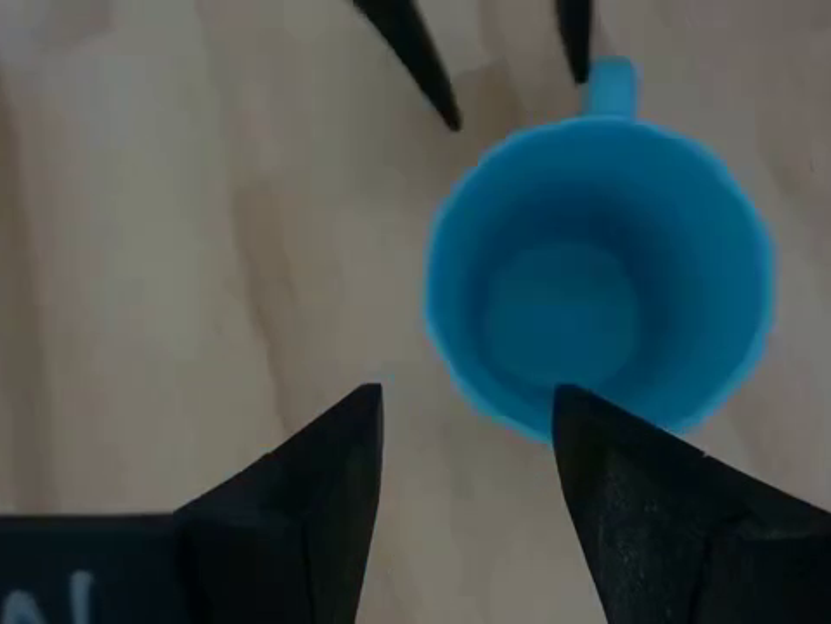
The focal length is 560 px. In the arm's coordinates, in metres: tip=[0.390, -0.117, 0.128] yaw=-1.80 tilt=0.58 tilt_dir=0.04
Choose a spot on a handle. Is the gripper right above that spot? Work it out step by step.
Handle: pixel (613, 84)
Going straight down, the gripper lands at: (506, 426)
Offset right in the image ~ 0.040 m
Offset up in the image ~ 0.102 m
Image right, in the arm's axes = (cos(yaw), sin(yaw)) = (cos(-1.80), sin(-1.80)) = (-0.227, -0.974)
Image up, in the arm's axes = (-sin(yaw), cos(yaw)) = (0.974, -0.227)
Move = offset right * image right + offset up * image up = 0.040 * (-0.227, -0.974) + 0.102 * (0.974, -0.227) = (0.090, -0.062) m
Target = tip + move = (0.390, -0.117) + (0.090, -0.062) = (0.480, -0.179) m
Distance to move = sqrt(0.090**2 + (-0.062)**2) = 0.109 m
Lined up (within 0.02 m)? 0.109 >= 0.02, so no
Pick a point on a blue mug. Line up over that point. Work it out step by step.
Blue mug: pixel (601, 267)
Going straight down, the gripper lands at: (506, 426)
Offset right in the image ~ 0.042 m
Offset up in the image ~ 0.064 m
Image right, in the arm's axes = (cos(yaw), sin(yaw)) = (cos(-1.80), sin(-1.80)) = (-0.227, -0.974)
Image up, in the arm's axes = (-sin(yaw), cos(yaw)) = (0.974, -0.227)
Move = offset right * image right + offset up * image up = 0.042 * (-0.227, -0.974) + 0.064 * (0.974, -0.227) = (0.053, -0.055) m
Target = tip + move = (0.390, -0.117) + (0.053, -0.055) = (0.443, -0.172) m
Distance to move = sqrt(0.053**2 + (-0.055)**2) = 0.076 m
Lined up already (within 0.02 m)? 0.076 >= 0.02, so no
